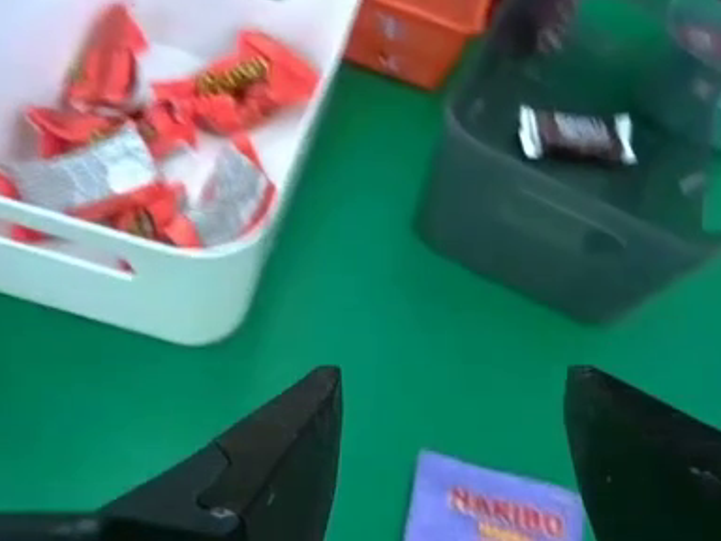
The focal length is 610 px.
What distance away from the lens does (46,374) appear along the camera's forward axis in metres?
0.244

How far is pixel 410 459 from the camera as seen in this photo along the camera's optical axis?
0.834ft

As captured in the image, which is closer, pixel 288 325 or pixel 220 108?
pixel 288 325

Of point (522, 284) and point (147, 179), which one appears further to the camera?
point (522, 284)

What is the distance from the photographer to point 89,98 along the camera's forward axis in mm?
299

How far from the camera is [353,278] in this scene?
0.986ft

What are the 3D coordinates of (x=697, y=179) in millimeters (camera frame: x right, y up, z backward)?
(221, 60, -392)

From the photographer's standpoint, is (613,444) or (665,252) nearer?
(613,444)

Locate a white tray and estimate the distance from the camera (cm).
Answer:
(109, 273), 21.7 cm

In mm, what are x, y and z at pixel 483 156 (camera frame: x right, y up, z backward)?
(51, 47, -254)

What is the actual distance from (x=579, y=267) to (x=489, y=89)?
17.2 cm

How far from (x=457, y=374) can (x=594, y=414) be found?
0.195m

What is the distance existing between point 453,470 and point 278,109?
0.679ft

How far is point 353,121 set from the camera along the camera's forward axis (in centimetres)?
36.3

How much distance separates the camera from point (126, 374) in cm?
25.1

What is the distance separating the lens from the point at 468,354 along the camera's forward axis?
28.9cm

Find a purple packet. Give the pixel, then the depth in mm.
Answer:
(487, 530), 238 mm

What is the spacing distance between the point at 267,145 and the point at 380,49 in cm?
9.9

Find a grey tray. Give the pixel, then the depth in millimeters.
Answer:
(596,226), 256 millimeters

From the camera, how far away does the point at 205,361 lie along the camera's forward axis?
0.261 meters
